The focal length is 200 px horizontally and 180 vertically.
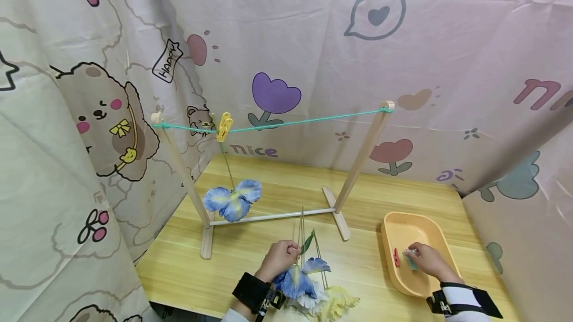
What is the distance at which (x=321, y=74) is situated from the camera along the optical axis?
0.527m

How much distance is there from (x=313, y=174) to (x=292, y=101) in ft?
1.212

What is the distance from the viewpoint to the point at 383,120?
393mm

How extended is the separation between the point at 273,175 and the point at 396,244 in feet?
1.598

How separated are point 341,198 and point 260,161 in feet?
1.311

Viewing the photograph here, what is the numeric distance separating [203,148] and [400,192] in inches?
31.20

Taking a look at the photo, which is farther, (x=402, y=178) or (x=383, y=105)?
(x=402, y=178)

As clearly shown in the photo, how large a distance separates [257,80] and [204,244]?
54.4cm

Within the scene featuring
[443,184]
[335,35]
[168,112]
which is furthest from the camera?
[443,184]

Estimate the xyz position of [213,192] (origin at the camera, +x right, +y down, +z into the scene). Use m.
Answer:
(-0.174, 0.084, 0.506)

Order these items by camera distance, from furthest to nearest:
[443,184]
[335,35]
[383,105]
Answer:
[443,184] → [335,35] → [383,105]

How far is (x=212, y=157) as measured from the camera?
86.8 cm

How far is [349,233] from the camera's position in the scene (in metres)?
0.644

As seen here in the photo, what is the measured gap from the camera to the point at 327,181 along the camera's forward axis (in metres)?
0.824

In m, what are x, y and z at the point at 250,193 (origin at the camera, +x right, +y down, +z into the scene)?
(-0.085, 0.092, 0.527)

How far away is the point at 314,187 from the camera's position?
2.583 feet

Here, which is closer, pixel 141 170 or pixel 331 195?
pixel 141 170

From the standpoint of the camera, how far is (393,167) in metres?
0.770

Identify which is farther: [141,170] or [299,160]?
[299,160]

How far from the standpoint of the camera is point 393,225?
0.661m

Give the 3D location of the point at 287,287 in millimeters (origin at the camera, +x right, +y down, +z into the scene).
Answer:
(9, 318, 466)

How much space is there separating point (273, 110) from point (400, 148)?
1.458 ft

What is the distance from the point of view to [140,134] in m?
0.506
